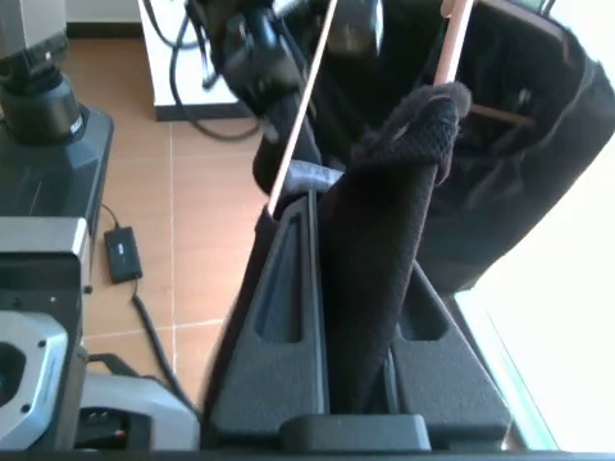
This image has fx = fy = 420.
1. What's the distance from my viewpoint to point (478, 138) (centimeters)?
55.4cm.
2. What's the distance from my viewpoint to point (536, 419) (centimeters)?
119.5cm.
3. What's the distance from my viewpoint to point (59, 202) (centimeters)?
48.9cm.
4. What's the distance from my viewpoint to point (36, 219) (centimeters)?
46.8cm.
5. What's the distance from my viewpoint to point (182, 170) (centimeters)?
172.1cm.
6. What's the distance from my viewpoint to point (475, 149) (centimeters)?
56.0cm.
